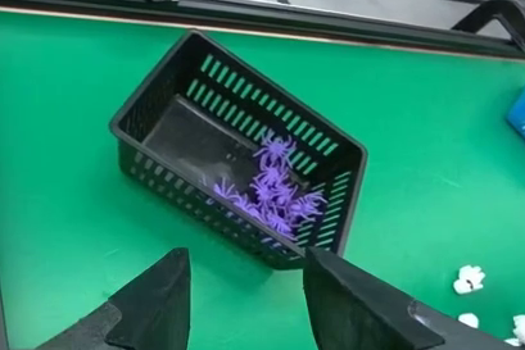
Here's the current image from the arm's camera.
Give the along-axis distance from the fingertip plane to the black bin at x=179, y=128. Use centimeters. 20 centimeters.
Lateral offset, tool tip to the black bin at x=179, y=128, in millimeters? Left: 33 millimeters.
